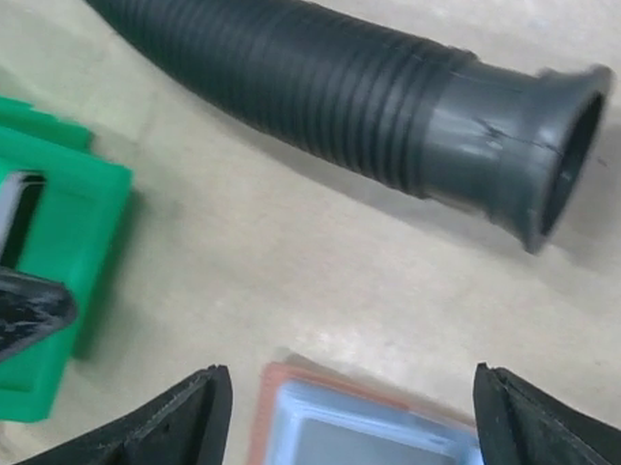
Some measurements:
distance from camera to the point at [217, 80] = 20 cm
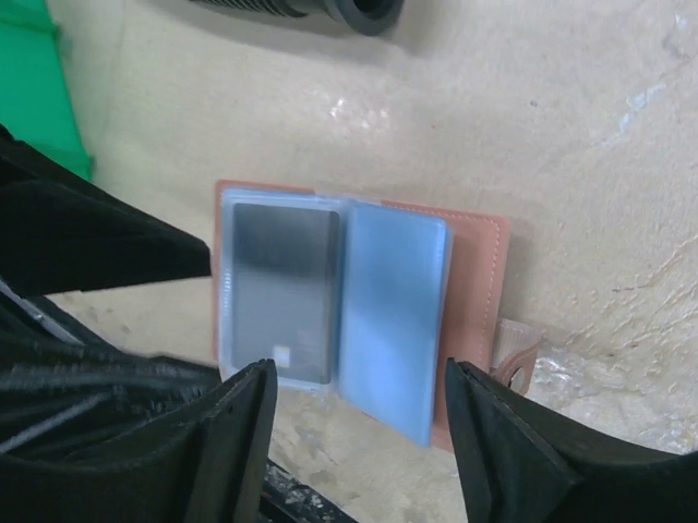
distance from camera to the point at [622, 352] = 18 cm
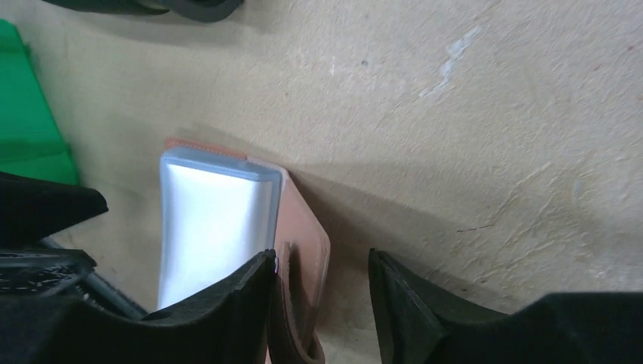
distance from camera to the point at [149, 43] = 20 cm
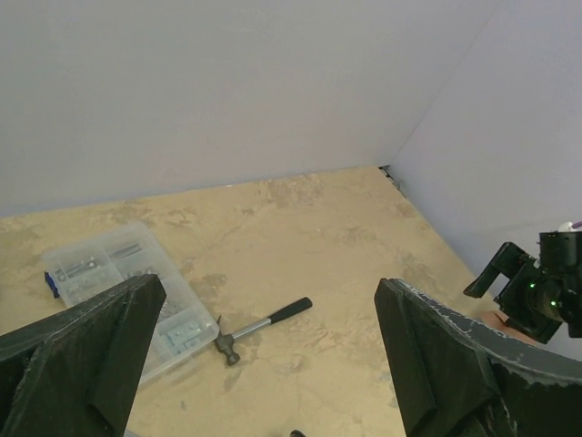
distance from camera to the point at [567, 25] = 66 cm
